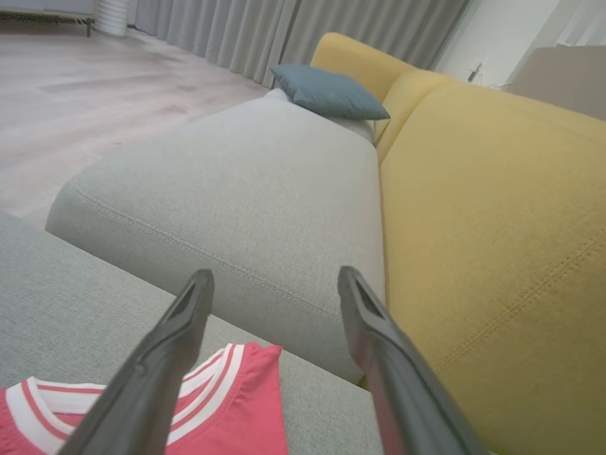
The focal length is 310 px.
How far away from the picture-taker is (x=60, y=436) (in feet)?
0.512

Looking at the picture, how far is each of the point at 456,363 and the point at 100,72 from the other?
231.9 centimetres

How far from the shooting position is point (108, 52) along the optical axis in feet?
7.359

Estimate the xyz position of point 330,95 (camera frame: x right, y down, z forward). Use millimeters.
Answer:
(115, -573, 1416)

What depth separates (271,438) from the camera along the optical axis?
21.1 centimetres

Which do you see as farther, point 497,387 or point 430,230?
point 430,230

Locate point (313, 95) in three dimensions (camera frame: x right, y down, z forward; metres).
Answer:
(0.040, -0.560, 1.378)

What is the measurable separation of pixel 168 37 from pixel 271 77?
3.963 ft

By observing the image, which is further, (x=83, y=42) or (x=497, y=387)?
(x=83, y=42)

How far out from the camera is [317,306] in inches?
17.30

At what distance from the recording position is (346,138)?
1.193 meters

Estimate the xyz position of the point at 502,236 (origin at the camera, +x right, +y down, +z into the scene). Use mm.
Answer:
(227, 11, 376)

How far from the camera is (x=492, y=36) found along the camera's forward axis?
1846 mm

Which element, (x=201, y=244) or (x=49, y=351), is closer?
(x=49, y=351)

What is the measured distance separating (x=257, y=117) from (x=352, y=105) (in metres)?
0.635

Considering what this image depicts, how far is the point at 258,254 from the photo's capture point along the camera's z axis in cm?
45.1

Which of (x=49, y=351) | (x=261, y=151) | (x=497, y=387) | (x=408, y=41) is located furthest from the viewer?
(x=408, y=41)

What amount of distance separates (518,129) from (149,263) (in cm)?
58.5

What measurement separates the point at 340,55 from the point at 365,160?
1.678 metres

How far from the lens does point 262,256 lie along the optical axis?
0.450m

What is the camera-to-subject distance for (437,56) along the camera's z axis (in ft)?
10.011

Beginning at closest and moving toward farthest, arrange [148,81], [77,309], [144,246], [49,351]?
[49,351]
[77,309]
[144,246]
[148,81]

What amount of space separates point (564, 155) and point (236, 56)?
351.8 centimetres
